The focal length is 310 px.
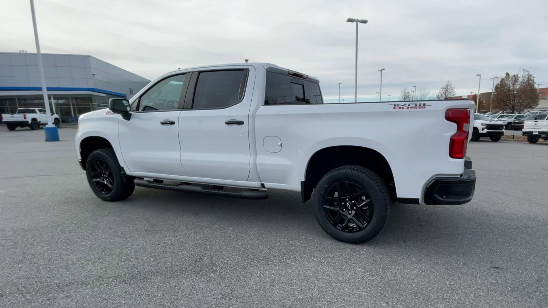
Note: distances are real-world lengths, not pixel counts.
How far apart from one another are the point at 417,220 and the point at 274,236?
193 centimetres

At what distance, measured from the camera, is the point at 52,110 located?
36.0m

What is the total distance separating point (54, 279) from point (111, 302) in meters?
0.72

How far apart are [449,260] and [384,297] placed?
1022mm

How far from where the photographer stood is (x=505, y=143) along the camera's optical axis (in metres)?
16.1

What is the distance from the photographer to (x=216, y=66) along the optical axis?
13.4 ft

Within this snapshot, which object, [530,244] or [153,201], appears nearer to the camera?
[530,244]

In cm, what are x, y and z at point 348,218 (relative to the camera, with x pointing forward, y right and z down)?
(332, 79, 68)

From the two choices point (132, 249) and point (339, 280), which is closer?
point (339, 280)

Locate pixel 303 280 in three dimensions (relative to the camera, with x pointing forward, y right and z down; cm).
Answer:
(264, 25, 108)

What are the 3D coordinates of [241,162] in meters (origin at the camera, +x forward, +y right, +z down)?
(3.71, -0.39, 0.10)

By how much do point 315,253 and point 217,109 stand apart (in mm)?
2033

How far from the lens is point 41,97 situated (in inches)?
1469

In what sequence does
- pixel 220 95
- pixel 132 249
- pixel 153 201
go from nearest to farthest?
pixel 132 249 < pixel 220 95 < pixel 153 201

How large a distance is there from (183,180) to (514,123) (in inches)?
1254

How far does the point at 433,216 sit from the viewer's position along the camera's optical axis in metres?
4.22

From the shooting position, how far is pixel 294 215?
14.2ft

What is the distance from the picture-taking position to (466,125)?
2.77 m

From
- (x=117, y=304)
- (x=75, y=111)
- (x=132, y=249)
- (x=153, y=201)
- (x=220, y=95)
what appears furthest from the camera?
(x=75, y=111)

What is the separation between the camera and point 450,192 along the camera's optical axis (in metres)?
2.89

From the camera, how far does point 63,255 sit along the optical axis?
3113 millimetres

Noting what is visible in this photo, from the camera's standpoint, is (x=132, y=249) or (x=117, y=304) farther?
(x=132, y=249)

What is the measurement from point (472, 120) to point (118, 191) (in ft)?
15.4
